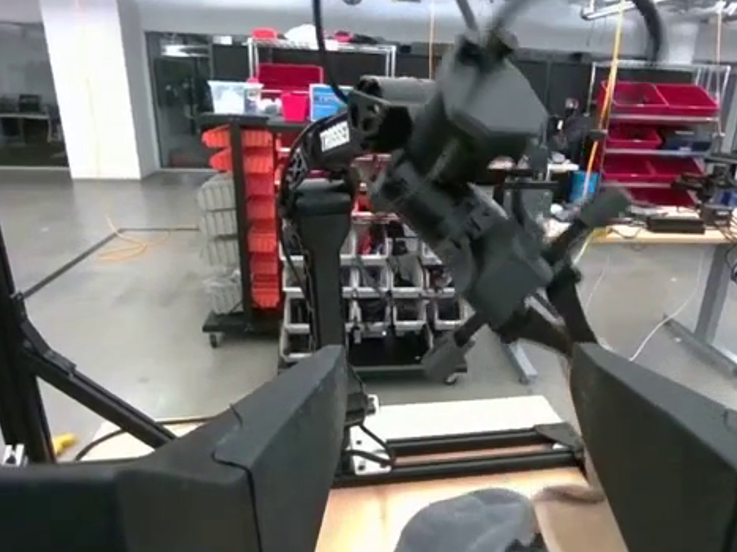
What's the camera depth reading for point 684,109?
approximately 4.62 m
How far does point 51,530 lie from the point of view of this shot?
approximately 0.04 m
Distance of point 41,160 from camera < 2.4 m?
no
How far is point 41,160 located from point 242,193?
approximately 4.15 m
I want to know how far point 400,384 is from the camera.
approximately 2.44 m
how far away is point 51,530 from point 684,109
approximately 5.73 m
